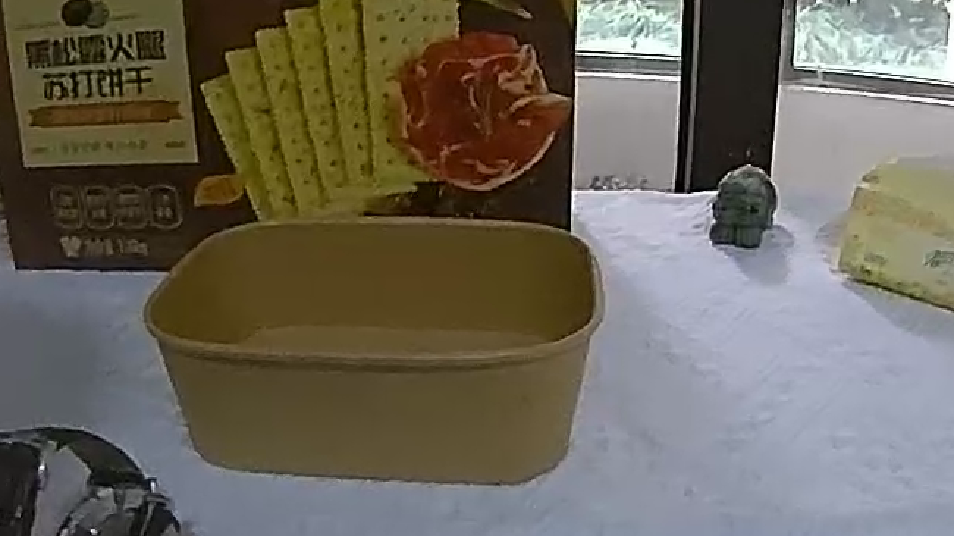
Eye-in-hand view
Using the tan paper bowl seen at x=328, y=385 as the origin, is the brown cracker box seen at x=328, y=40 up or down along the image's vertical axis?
up
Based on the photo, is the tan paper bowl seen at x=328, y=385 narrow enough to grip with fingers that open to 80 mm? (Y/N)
N
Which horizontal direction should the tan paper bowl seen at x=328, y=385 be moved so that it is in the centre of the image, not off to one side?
right
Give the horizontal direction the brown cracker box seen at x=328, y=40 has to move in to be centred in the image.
right
